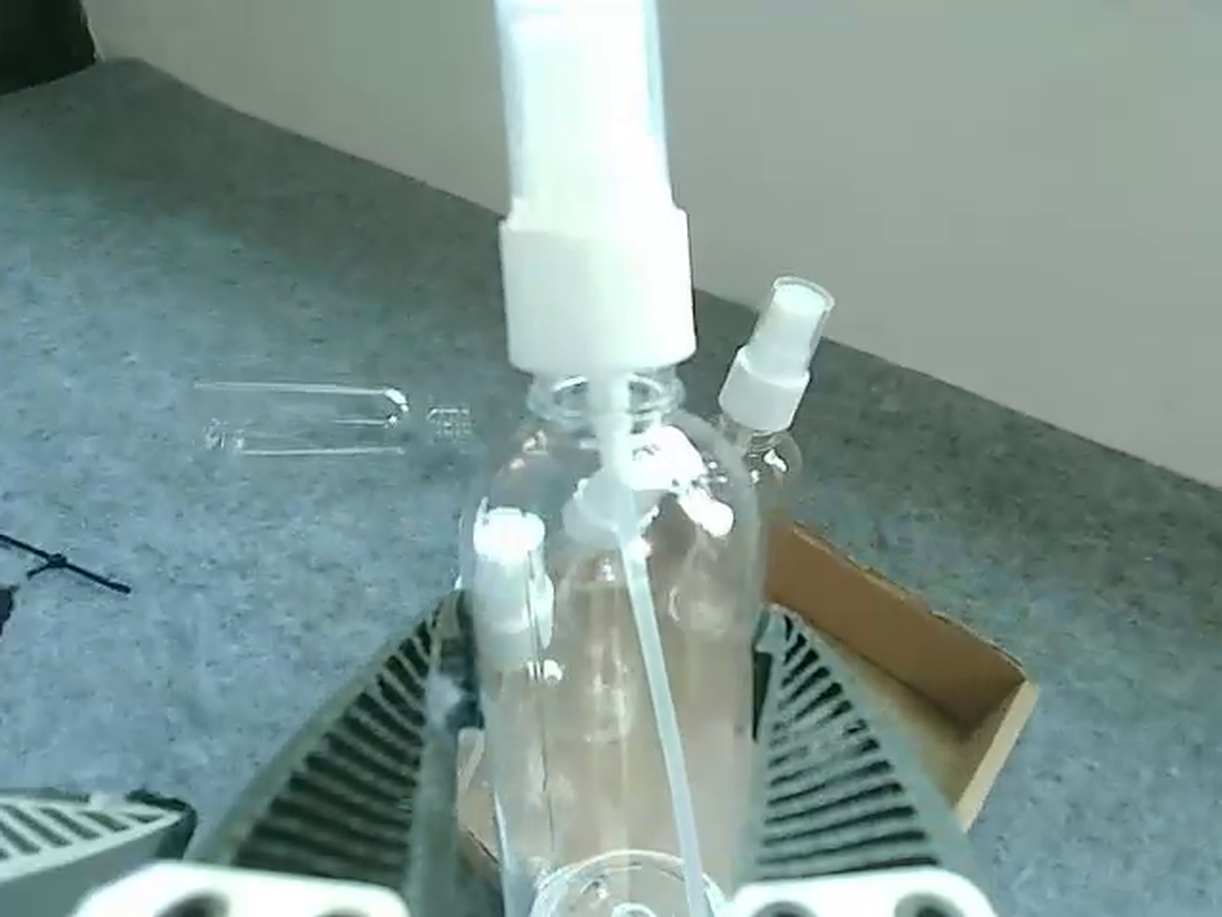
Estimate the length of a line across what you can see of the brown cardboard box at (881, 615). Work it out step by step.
Actual span ≈ 9.6 cm
Endpoints: (812, 533), (1003, 759)
Span in pixels = sqrt((1003 - 812)^2 + (759 - 533)^2) = 296 px
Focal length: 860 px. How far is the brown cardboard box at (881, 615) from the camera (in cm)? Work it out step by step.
Depth = focal length * actual span / span in pixels = 860 * 9.6 / 296 = 27.9 cm
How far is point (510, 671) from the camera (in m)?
0.112
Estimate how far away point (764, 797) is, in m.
0.092
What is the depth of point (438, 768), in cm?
9.8
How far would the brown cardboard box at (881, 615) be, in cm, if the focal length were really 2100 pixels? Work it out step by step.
Depth = focal length * actual span / span in pixels = 2100 * 9.6 / 296 = 68.1 cm
